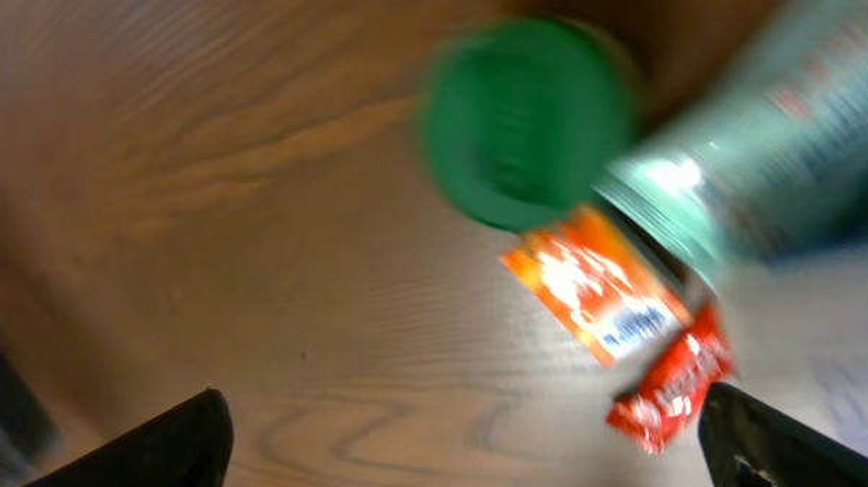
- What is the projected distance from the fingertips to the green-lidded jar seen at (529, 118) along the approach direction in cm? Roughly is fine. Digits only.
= 7
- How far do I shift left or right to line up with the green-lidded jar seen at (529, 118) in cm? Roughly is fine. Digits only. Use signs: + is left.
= -2
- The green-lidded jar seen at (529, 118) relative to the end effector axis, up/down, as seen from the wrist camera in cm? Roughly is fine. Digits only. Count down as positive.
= -5
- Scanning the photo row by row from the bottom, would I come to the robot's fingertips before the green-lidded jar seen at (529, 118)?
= yes
